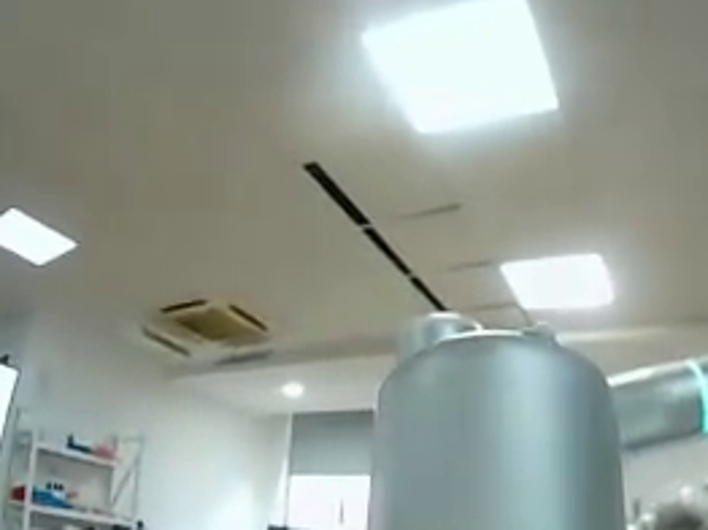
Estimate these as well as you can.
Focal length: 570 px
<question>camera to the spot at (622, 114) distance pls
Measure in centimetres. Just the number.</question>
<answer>214.3</answer>
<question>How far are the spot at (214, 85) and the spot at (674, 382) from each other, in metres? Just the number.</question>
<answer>2.196</answer>
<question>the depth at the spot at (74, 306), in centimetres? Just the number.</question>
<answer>447.1</answer>
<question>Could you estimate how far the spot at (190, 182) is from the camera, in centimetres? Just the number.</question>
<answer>295.4</answer>
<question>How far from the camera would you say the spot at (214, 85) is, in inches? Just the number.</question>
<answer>91.6</answer>
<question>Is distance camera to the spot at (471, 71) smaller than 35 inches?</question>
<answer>No.</answer>
